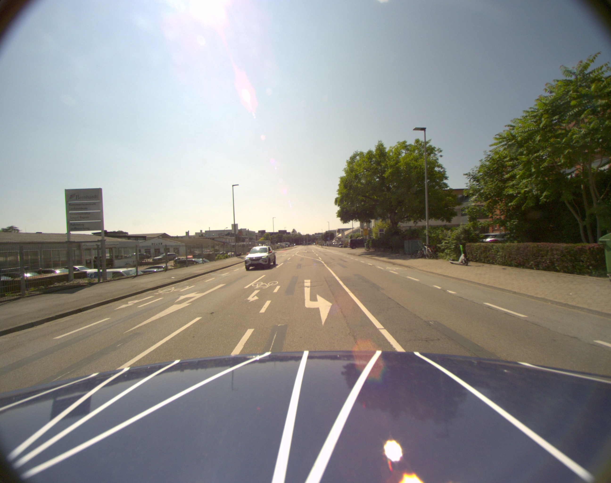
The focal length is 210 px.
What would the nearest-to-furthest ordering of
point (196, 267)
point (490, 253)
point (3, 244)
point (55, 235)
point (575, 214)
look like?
point (575, 214) < point (490, 253) < point (196, 267) < point (3, 244) < point (55, 235)

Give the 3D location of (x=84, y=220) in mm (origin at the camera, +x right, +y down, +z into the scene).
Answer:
(-10639, -1112, 10249)

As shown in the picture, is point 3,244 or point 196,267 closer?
point 196,267

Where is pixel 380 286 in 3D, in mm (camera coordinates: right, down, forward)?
(2763, 1580, 8014)

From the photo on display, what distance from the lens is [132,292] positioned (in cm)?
836

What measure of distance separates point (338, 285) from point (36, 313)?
8911mm

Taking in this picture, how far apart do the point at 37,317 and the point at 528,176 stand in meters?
16.5

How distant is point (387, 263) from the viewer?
1530 cm

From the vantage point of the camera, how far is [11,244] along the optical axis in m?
23.8

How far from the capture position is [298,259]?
2071cm

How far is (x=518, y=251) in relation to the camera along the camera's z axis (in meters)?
8.76

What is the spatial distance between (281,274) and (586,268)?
11288 mm

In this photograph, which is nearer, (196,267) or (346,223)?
(196,267)

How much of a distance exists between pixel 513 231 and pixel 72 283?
20.7m

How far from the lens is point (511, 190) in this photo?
966cm

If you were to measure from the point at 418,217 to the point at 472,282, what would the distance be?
13816 mm

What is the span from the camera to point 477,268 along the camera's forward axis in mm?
10439

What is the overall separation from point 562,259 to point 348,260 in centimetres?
1299

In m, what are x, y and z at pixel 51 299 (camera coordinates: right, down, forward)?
(-8.68, 1.87, 7.30)

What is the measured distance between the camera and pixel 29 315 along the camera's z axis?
5709 mm

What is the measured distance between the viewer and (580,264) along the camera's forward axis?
6937mm

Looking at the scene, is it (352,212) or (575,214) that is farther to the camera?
(352,212)

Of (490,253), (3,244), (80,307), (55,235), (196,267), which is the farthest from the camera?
(55,235)
